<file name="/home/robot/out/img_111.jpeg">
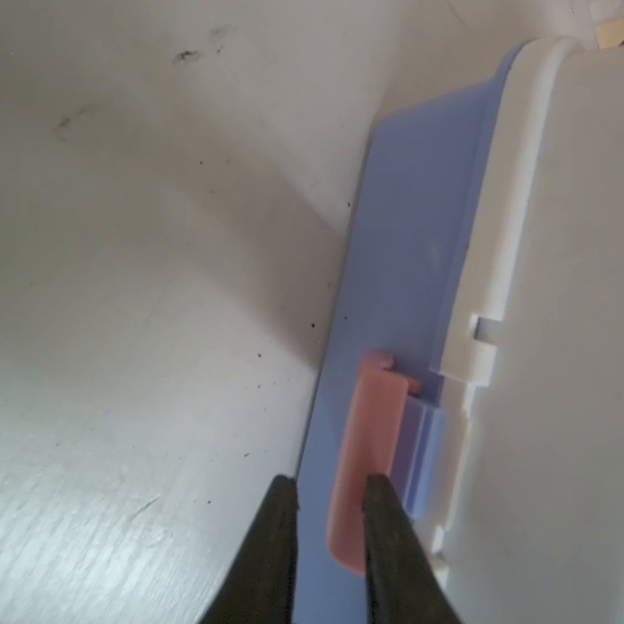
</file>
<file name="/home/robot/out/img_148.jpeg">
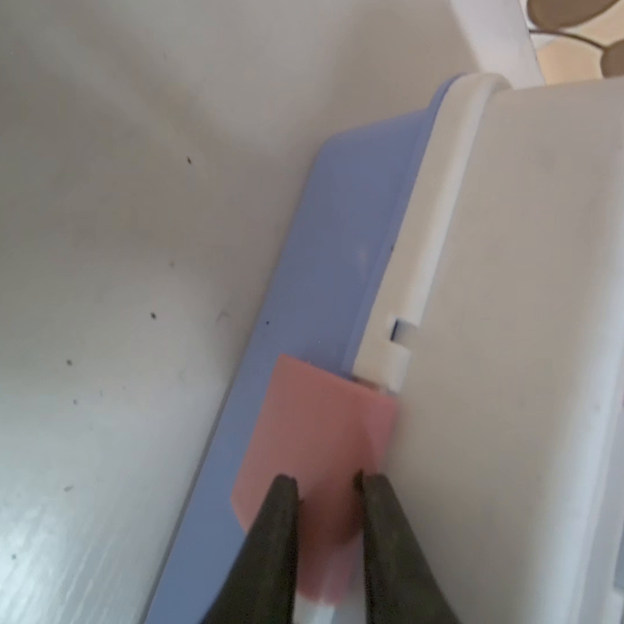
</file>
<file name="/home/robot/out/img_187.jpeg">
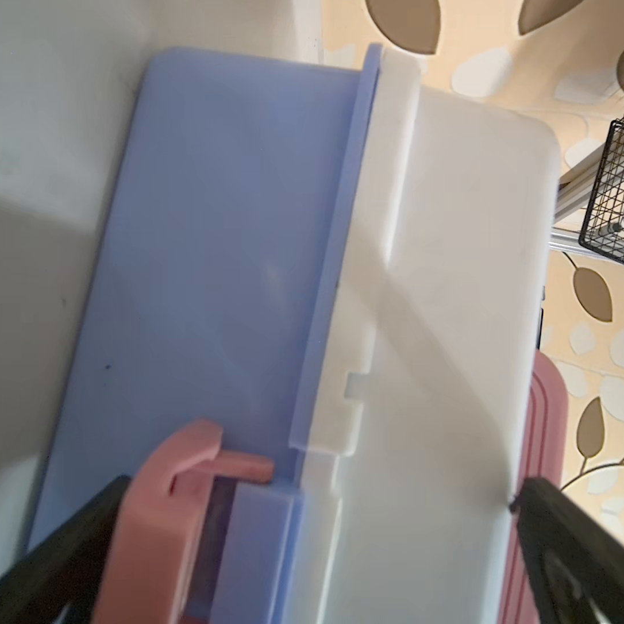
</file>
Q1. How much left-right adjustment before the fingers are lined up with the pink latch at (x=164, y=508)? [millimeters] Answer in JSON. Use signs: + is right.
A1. {"right_mm": -28}

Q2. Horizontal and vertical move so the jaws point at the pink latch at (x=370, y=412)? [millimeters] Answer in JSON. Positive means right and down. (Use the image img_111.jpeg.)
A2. {"right_mm": 11, "down_mm": -13}

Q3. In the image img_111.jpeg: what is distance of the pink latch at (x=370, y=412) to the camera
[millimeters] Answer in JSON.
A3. {"result_mm": 102}

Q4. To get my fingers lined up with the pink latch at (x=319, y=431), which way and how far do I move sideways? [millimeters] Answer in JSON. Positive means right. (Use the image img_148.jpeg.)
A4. {"right_mm": -3}

